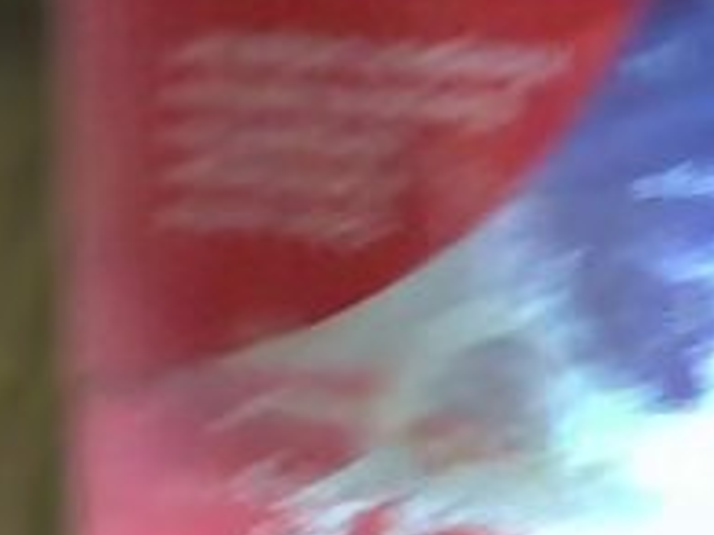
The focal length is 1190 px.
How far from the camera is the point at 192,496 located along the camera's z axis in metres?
0.13

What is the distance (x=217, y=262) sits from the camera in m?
0.12

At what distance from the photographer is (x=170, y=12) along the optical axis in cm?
12.3

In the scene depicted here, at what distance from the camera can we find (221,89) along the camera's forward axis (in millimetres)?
123

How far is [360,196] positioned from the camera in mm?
121

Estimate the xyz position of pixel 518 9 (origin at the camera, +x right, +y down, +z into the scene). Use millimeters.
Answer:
(15, -24, 117)

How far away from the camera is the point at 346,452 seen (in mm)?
122

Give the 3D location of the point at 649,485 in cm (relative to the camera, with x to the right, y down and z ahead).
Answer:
(3.0, 2.2, 12.0)

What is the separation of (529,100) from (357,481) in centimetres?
4.2

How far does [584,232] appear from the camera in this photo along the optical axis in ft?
0.39

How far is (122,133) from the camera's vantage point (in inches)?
4.94

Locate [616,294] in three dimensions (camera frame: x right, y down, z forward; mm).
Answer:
(25, 3, 118)

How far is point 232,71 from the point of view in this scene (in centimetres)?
12.2

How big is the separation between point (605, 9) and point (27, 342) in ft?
0.36

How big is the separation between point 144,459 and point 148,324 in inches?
0.58

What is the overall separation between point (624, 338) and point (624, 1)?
0.105 ft

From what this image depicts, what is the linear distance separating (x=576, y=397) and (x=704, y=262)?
0.70 inches
